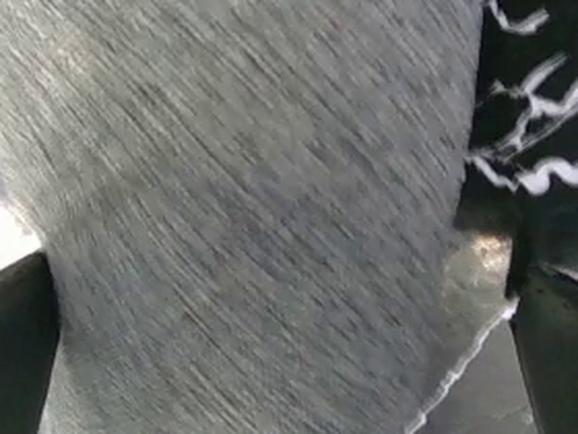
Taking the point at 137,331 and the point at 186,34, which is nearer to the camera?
the point at 186,34

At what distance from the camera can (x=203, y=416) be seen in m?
0.128

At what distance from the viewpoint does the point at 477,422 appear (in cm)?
17.1

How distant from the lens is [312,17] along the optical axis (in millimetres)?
104

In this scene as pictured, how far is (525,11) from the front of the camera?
128 millimetres

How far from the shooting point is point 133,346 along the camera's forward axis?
127mm

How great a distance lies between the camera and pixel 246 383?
0.124m

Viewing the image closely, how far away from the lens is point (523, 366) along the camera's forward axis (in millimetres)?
148

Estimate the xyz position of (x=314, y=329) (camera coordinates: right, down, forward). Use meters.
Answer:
(0.004, 0.016, 0.121)

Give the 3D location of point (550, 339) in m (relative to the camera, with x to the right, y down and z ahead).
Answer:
(0.042, 0.020, 0.132)

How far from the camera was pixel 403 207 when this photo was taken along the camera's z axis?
0.116 metres

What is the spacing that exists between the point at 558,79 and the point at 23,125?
86mm

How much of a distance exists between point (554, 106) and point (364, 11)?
0.047m

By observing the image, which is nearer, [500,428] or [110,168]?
[110,168]

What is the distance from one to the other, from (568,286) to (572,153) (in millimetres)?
24

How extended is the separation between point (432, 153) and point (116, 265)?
0.049m

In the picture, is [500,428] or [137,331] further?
[500,428]

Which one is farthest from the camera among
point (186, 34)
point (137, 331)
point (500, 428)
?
point (500, 428)

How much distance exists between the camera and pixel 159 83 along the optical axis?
108 mm

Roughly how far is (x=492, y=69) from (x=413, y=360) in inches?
1.94

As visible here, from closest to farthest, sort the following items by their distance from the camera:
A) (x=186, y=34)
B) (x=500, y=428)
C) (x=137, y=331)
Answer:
(x=186, y=34)
(x=137, y=331)
(x=500, y=428)

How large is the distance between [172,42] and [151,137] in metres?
0.014

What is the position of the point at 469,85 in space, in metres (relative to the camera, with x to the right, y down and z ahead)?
(0.026, -0.019, 0.114)
